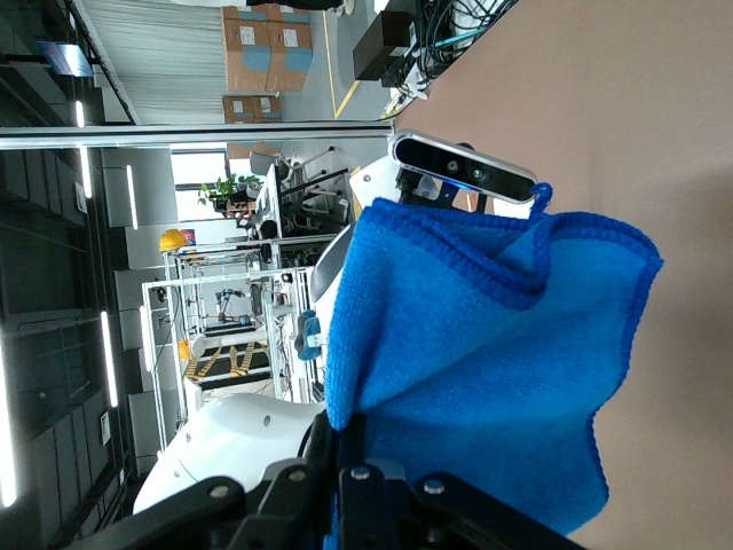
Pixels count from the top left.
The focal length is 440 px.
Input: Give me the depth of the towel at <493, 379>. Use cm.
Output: 15
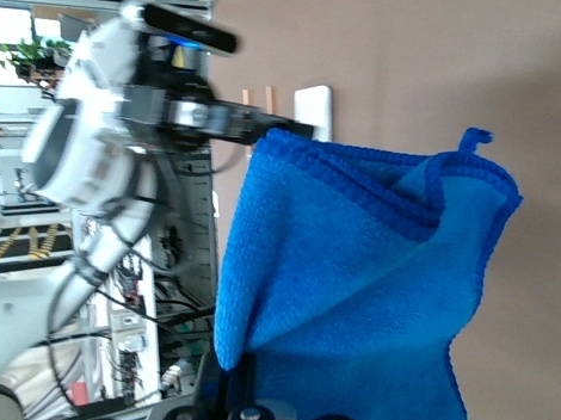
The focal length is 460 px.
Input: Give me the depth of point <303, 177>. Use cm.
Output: 14
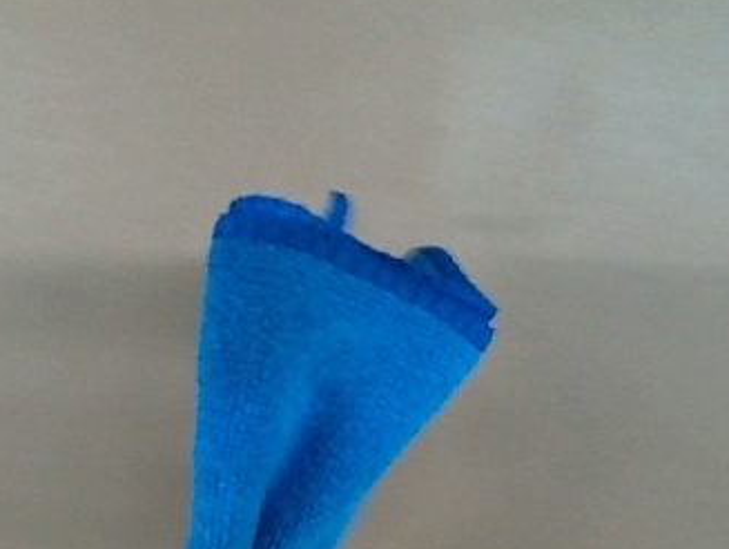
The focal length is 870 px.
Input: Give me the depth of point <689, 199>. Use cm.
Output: 33
